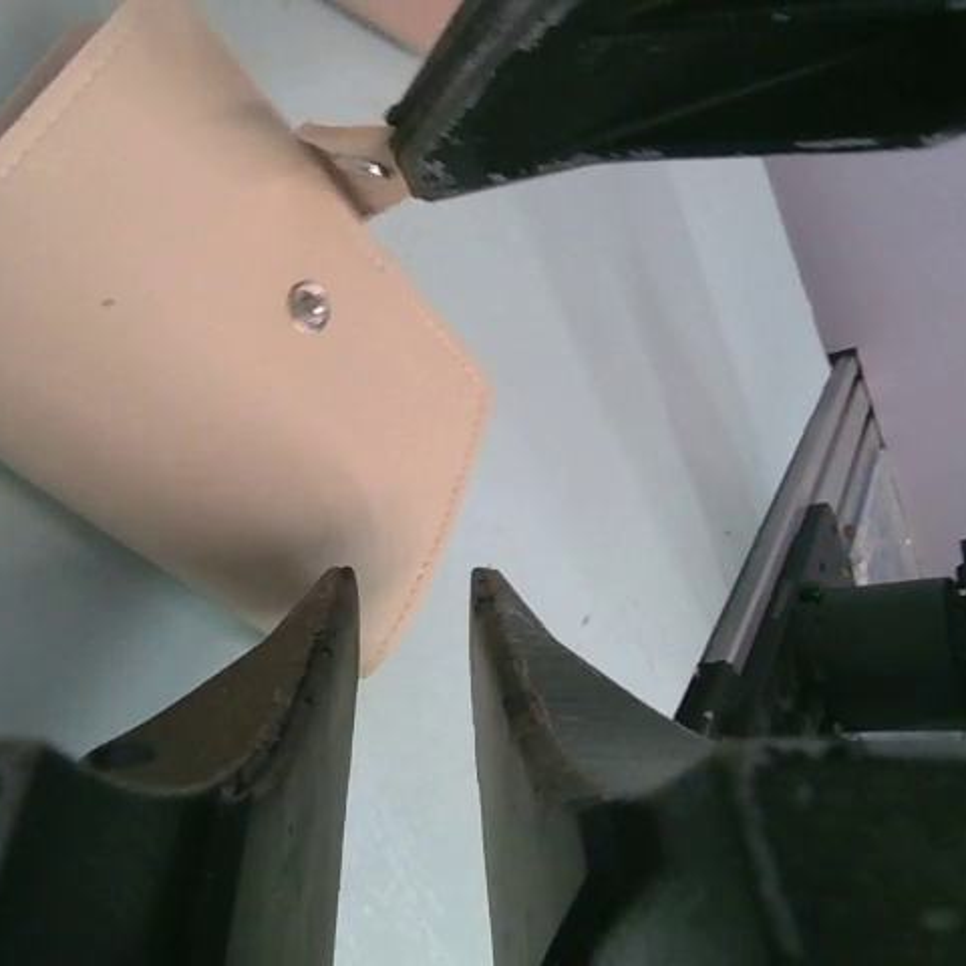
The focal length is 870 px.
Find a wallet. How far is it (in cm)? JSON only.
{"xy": [141, 306], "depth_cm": 12.9}
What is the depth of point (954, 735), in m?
0.337
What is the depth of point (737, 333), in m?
0.418
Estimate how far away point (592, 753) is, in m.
0.073
